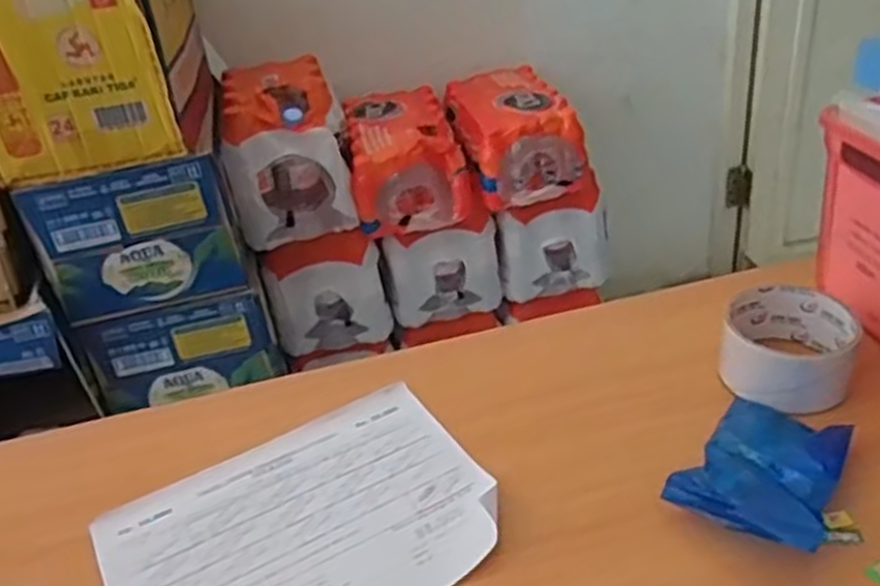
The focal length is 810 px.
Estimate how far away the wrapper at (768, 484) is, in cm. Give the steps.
Opposite edges: (662, 489), (828, 529)
Actual size ≈ 9.5 cm
Size in the image = √((828 - 662)² + (529 - 489)²) = 171 px
Depth = focal length × actual size / size in the image = 810 × 9.5 / 171 = 45.0 cm
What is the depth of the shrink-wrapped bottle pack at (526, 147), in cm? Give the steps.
Opposite edges: (494, 70), (543, 202)
Actual size ≈ 25.8 cm
Size in the image = √((543 - 494)² + (202 - 70)²) = 141 px
Depth = focal length × actual size / size in the image = 810 × 25.8 / 141 = 148.2 cm
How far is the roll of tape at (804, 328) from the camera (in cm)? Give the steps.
Opposite edges: (720, 340), (861, 340)
Actual size ≈ 9.1 cm
Size in the image = 861 - 720 = 141 px
Depth = focal length × actual size / size in the image = 810 × 9.1 / 141 = 52.3 cm
